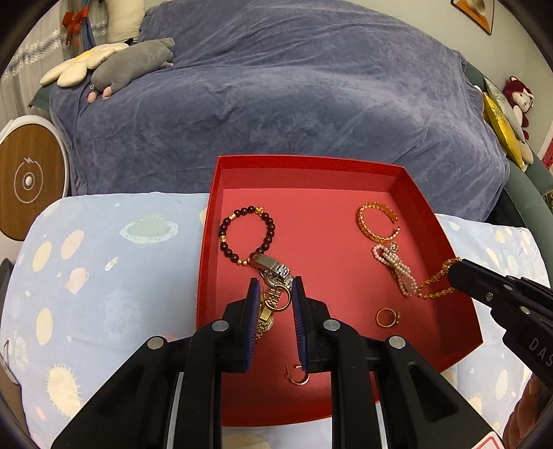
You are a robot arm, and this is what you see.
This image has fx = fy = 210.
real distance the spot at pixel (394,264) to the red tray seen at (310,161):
0.145 metres
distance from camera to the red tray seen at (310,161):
0.232 metres
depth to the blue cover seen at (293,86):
0.543 metres
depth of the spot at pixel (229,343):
0.072 metres
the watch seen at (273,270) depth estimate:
0.174 metres
